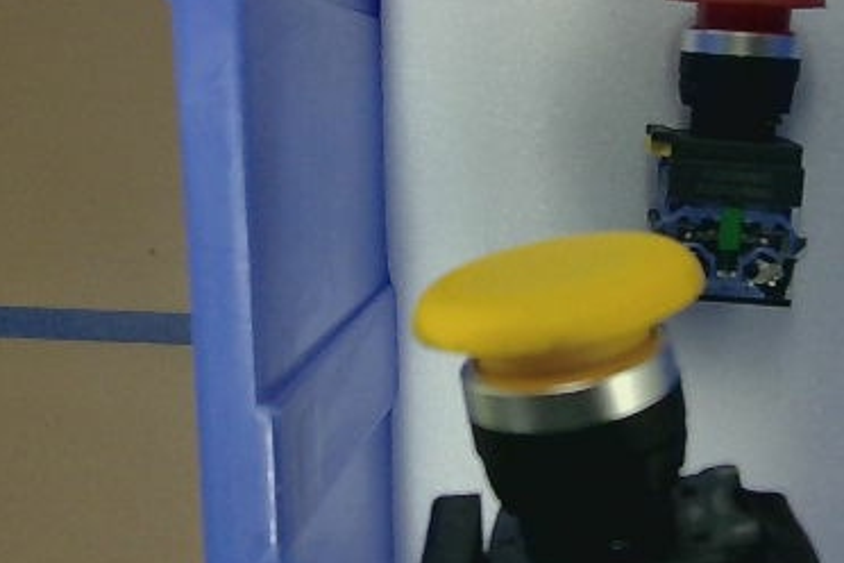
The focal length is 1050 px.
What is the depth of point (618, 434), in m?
0.135
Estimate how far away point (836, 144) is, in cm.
28.0
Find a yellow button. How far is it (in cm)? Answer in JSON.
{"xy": [547, 309], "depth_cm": 14.0}
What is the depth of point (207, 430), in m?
0.183
